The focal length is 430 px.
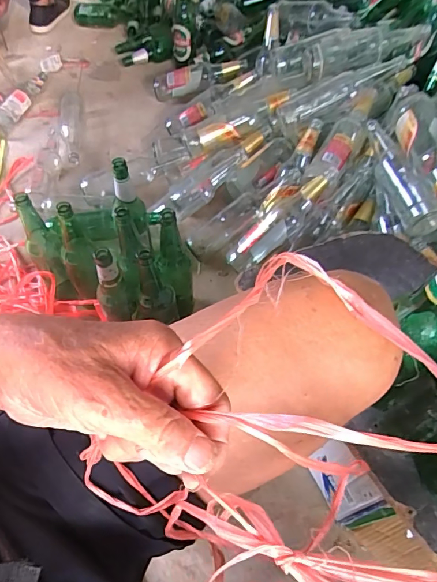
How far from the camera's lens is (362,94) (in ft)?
3.493

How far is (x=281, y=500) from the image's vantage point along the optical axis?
0.691 meters

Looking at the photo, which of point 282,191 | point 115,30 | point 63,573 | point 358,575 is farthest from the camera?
point 115,30

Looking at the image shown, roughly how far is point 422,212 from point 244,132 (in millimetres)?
451

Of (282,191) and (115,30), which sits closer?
(282,191)

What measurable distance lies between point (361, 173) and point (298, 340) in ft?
2.478

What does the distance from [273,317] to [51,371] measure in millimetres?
163

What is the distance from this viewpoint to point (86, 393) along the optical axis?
7.20 inches

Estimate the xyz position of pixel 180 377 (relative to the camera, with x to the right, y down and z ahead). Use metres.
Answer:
(-0.020, 0.046, 0.217)

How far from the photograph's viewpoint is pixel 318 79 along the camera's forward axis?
1.141 m

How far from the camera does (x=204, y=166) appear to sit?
1.062 m

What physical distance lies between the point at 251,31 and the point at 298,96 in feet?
2.059

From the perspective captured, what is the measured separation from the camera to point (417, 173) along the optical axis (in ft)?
2.866

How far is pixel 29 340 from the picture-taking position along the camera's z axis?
7.68 inches

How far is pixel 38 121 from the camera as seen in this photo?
53.40 inches

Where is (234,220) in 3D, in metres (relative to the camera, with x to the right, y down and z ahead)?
(0.030, -0.149, 0.979)

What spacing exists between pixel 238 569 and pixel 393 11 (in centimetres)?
139.2

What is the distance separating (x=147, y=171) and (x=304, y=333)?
2.938 ft

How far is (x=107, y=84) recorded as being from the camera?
59.29 inches

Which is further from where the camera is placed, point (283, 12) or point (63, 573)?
point (283, 12)

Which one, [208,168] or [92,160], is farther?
[92,160]

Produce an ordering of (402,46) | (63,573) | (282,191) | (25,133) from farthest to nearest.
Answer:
(25,133)
(402,46)
(282,191)
(63,573)

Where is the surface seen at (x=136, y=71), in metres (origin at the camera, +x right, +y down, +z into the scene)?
(-0.291, -0.746, 1.558)
